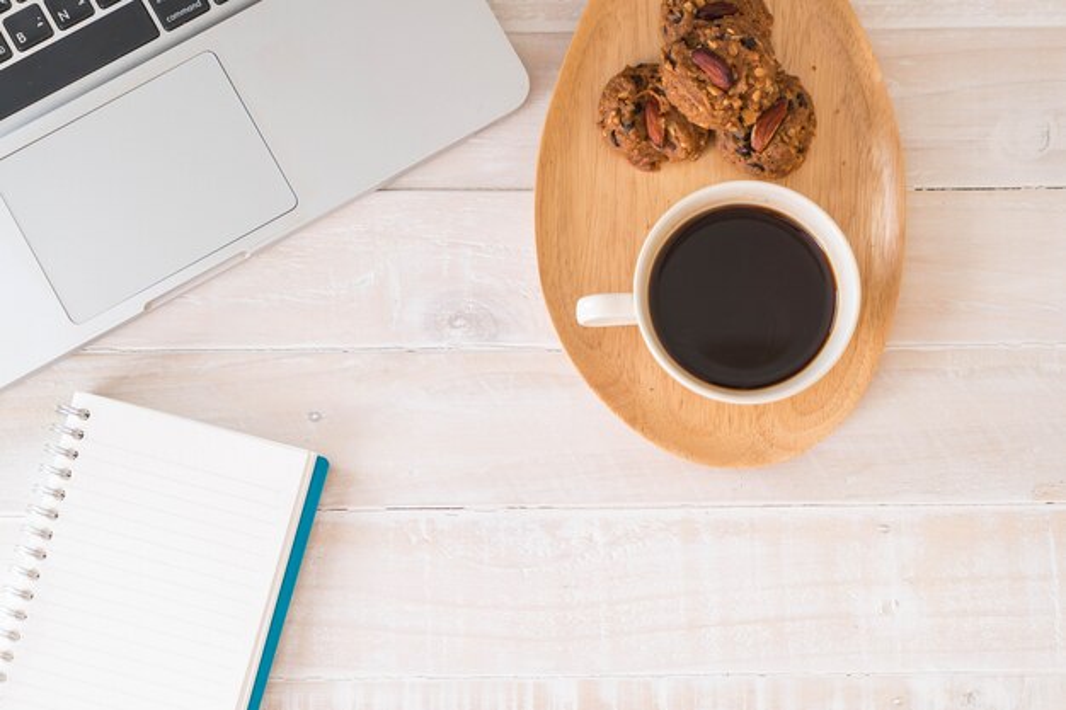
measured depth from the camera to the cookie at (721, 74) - 63 centimetres
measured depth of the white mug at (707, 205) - 65 centimetres
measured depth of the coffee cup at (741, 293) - 66 centimetres
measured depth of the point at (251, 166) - 69 centimetres
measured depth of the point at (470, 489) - 71 centimetres
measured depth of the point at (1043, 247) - 71 centimetres
